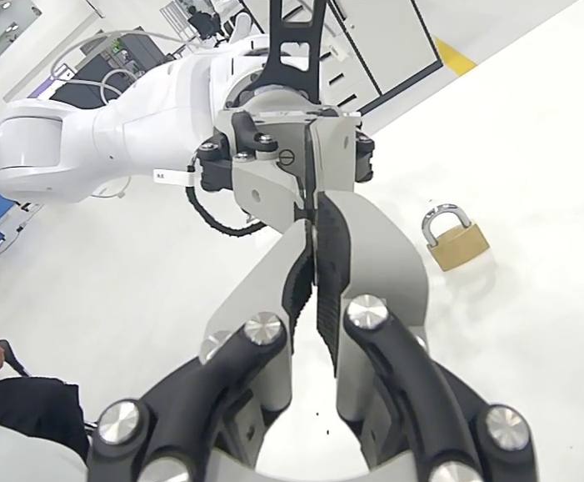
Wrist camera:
camera-to-spot at pixel (172, 114) distance (metres) ... 0.349
the spot at pixel (378, 3) vs the spot at pixel (577, 318) nearer camera ... spot at pixel (577, 318)
range to the spot at pixel (491, 296) (metres) ... 0.306
the spot at pixel (26, 419) camera range (metres) ... 1.066
the spot at pixel (81, 316) depth estimate (metres) ... 2.932
the spot at pixel (172, 114) / the spot at pixel (378, 3) distance (metres) ... 2.120
depth to the spot at pixel (477, 243) (metres) ... 0.330
